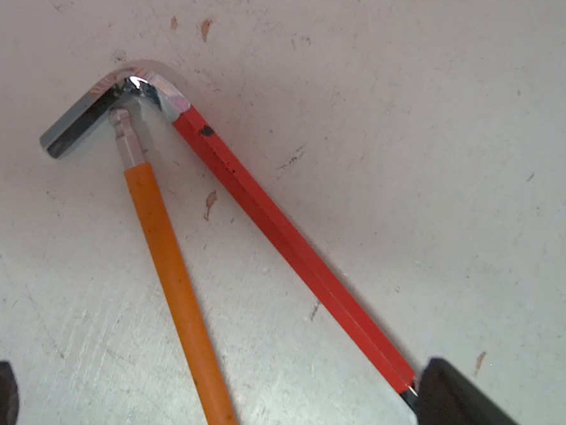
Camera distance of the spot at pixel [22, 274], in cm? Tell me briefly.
It's 15.5 cm away.
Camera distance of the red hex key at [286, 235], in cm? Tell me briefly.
It's 16.4 cm away.
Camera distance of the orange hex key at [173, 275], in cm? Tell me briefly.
It's 15.7 cm away.
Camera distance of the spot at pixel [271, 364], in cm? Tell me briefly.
It's 17.9 cm away.
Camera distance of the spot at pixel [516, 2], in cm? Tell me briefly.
It's 17.9 cm away.
